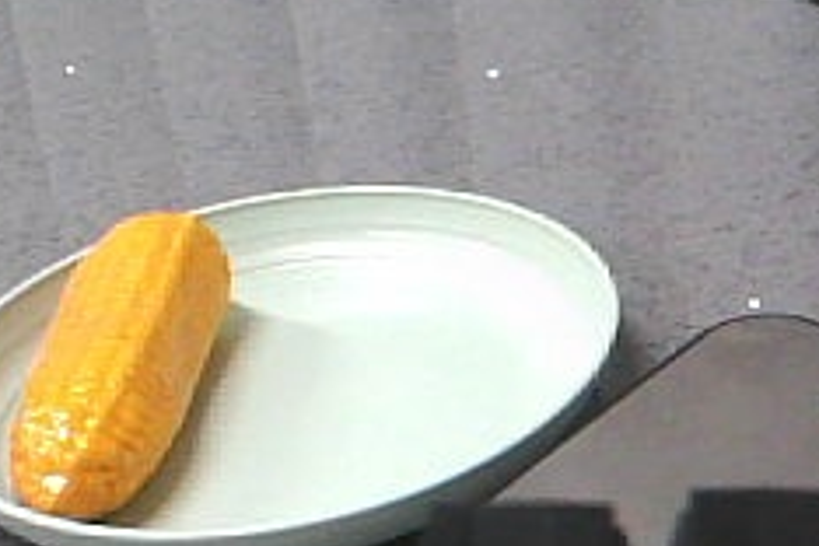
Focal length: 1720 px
### is the corn less than 20 mm across
(Y/N)
N

### Someone wants to drag the corn to the plate at (414, 341). Do they drag it right or left in the picture?
Right

